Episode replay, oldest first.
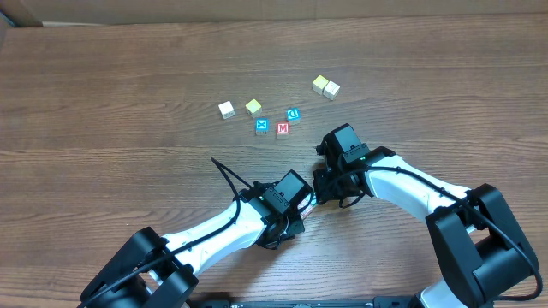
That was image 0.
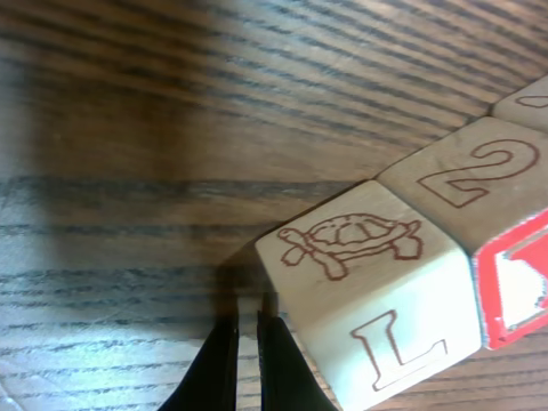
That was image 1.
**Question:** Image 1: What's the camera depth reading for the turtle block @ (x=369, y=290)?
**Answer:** 0.067 meters

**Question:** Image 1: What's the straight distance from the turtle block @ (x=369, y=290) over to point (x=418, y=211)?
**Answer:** 0.021 meters

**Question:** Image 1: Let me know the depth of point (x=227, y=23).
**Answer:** 0.063 meters

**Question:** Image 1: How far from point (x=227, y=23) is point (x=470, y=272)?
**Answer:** 0.061 meters

